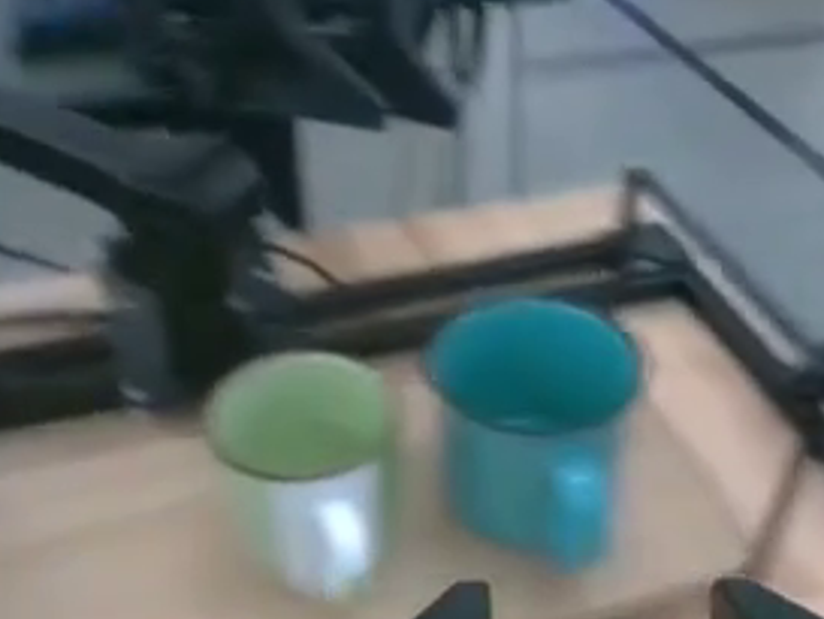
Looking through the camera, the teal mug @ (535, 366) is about 0.547m away.
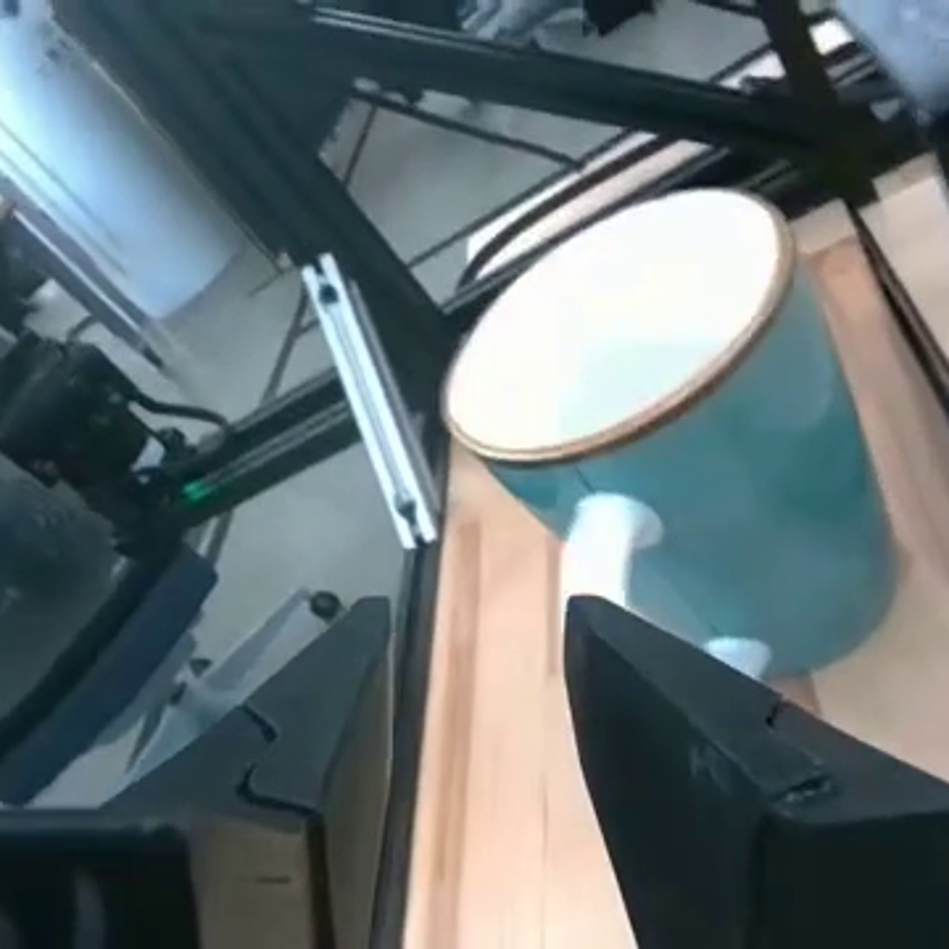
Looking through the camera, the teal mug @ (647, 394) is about 0.187m away.
